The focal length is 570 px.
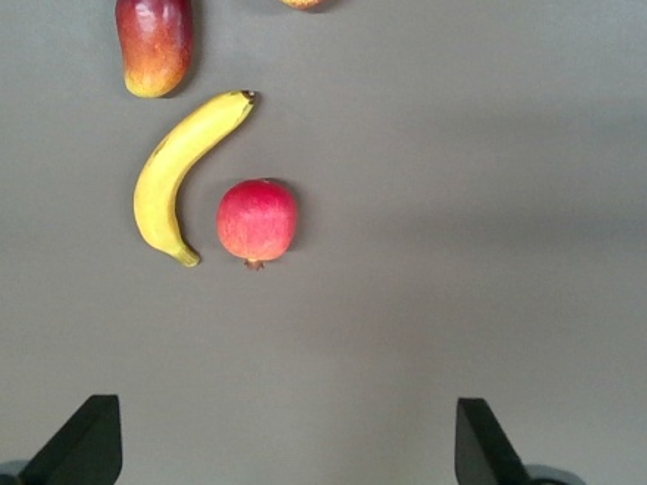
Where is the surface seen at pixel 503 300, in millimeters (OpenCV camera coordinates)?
(191, 61, 606)

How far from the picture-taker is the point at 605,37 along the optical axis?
0.52m

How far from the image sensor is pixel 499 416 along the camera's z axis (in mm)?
649

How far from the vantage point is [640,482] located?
2.187 feet

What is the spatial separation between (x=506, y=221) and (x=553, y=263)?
6.9 cm

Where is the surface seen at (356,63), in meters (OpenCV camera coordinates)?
(0.032, -0.172, 0.539)

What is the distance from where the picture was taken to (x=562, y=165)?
0.56 m

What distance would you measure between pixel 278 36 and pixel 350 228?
0.668 ft

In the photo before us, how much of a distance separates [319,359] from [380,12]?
36.8cm

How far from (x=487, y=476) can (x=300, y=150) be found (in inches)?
18.50

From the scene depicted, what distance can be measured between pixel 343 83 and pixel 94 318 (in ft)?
1.23

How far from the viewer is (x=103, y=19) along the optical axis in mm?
537

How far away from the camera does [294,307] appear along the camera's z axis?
24.45 inches

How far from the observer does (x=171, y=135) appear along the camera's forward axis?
0.54 m

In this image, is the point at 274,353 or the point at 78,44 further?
the point at 274,353

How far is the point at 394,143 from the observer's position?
1.840 feet

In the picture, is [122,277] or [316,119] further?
[122,277]

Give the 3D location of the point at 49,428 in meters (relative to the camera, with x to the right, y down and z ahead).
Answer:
(-0.325, 0.220, 0.683)

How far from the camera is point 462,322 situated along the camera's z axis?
61.6 cm

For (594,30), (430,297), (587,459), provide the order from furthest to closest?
(587,459), (430,297), (594,30)

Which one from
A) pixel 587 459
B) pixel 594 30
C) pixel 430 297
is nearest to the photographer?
pixel 594 30

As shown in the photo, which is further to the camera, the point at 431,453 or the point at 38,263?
the point at 431,453

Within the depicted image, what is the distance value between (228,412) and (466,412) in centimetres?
55.8
